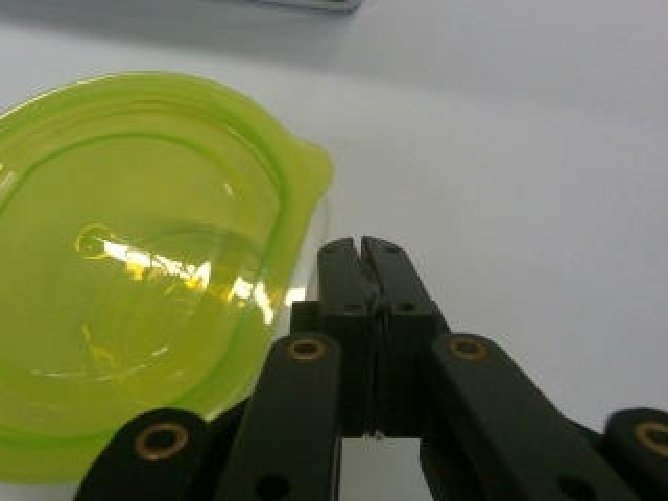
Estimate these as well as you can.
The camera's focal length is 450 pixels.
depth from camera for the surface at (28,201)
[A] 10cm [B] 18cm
B
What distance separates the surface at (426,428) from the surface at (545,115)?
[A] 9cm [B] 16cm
B
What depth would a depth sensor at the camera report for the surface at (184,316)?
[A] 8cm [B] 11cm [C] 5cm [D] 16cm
D
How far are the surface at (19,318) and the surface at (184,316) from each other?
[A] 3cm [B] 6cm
B
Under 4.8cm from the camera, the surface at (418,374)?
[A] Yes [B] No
B
